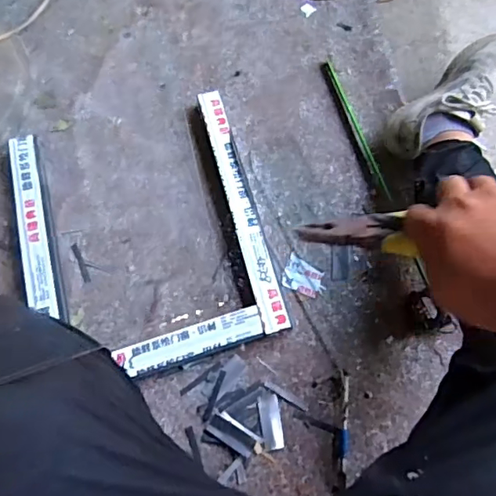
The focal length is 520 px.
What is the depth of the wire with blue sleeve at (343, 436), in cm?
80.2
